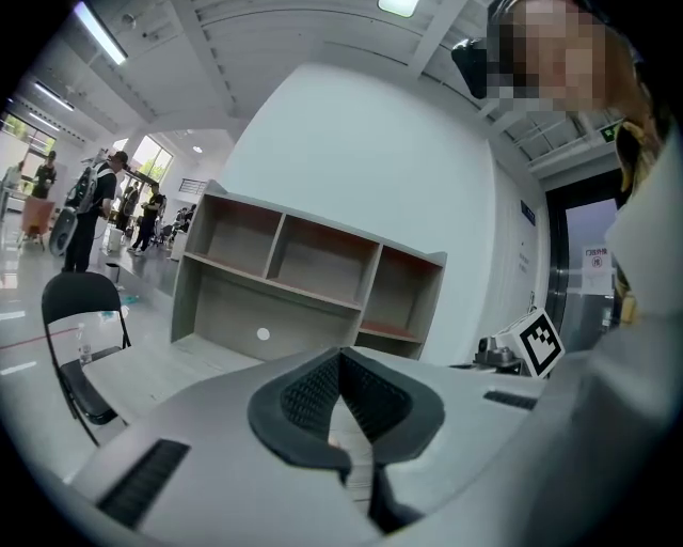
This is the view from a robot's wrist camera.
**Question:** Check: the surface at (399, 157) nearer than 100 cm to camera?
**Answer:** Yes

**Question:** Check: the surface at (368, 293) nearer than 20 cm to camera?
**Answer:** No

**Question:** Check: the surface at (366, 274) nearer than 80 cm to camera?
**Answer:** Yes

**Question:** Check: the surface at (195, 326) nearer than 20 cm to camera?
**Answer:** No

**Question:** Check: the surface at (433, 213) nearer than 150 cm to camera?
**Answer:** Yes

**Question:** Check: the surface at (274, 169) nearer than 37 cm to camera?
**Answer:** No

